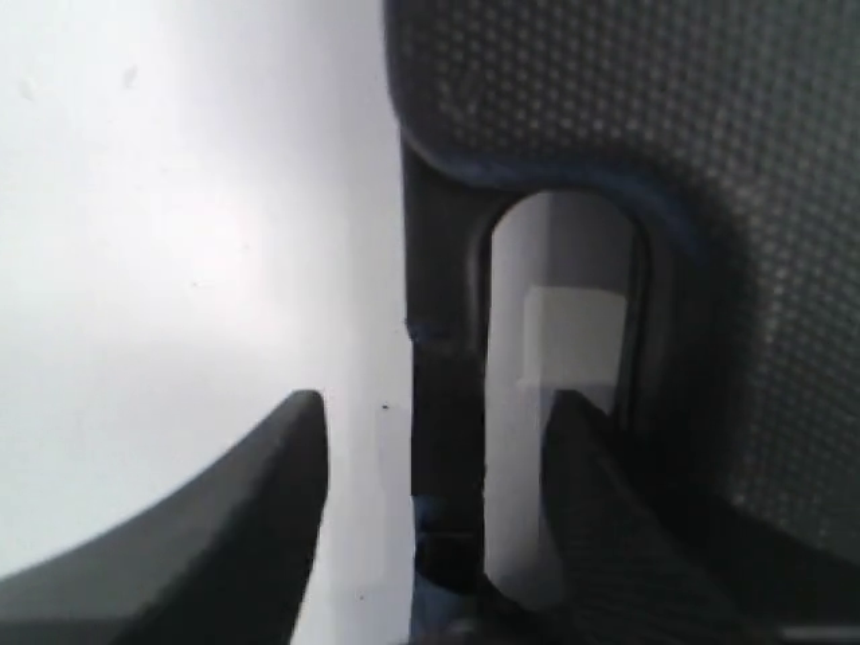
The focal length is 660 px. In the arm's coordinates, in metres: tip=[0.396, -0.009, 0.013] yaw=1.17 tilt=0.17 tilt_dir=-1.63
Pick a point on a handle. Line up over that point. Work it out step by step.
Handle: pixel (442, 297)
Spot straight below the gripper: (460, 367)
Offset right in the picture: about 0.001 m
Offset up in the picture: about 0.034 m
Picture right, in the arm's axes = (cos(yaw), sin(yaw)) = (cos(1.17), sin(1.17)) = (0.390, 0.921)
Picture up, in the arm's axes = (-sin(yaw), cos(yaw)) = (-0.921, 0.390)
Move = offset right * picture right + offset up * picture up = 0.001 * (0.390, 0.921) + 0.034 * (-0.921, 0.390) = (-0.031, 0.014) m
New position = tip + move = (0.396, -0.009) + (-0.031, 0.014) = (0.365, 0.005) m
Distance to move = sqrt((-0.031)^2 + 0.014^2) = 0.034 m
Already lined up (within 0.02 m)? 0.034 >= 0.02, so no
